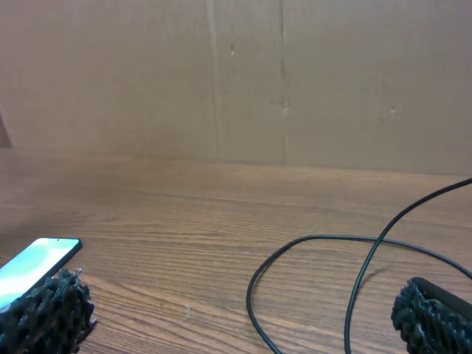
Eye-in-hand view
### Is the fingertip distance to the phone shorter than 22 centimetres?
no

